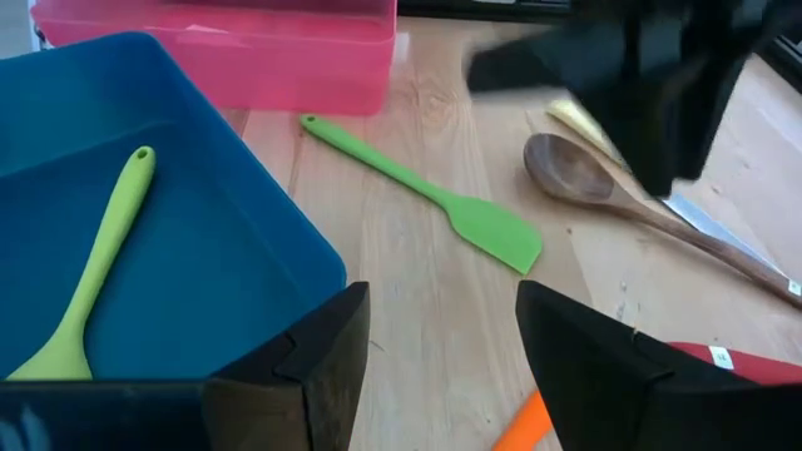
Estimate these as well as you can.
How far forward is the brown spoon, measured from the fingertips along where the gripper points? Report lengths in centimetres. Around 19.6cm
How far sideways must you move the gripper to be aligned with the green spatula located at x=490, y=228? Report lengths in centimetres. Right: 4.7cm
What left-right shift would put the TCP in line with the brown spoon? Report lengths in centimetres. Right: 13.7cm
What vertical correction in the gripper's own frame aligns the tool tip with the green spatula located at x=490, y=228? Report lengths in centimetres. Down: 3.9cm
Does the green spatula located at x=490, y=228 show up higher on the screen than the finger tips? Yes
